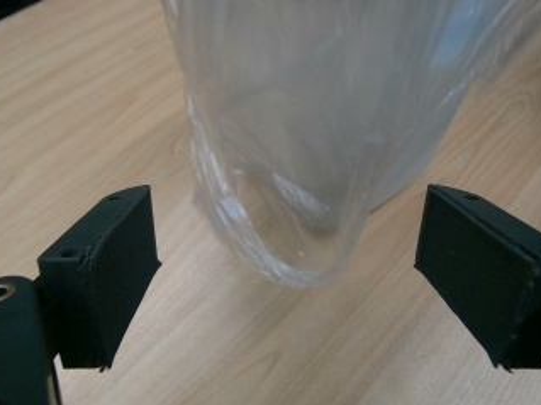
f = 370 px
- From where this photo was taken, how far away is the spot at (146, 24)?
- roughly 377 millimetres
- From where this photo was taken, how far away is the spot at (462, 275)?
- roughly 89 millimetres
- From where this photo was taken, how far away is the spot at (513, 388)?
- roughly 173 millimetres
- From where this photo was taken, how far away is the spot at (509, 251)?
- roughly 74 millimetres
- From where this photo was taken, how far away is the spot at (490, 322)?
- roughly 80 millimetres
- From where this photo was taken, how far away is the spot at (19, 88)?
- roughly 331 millimetres
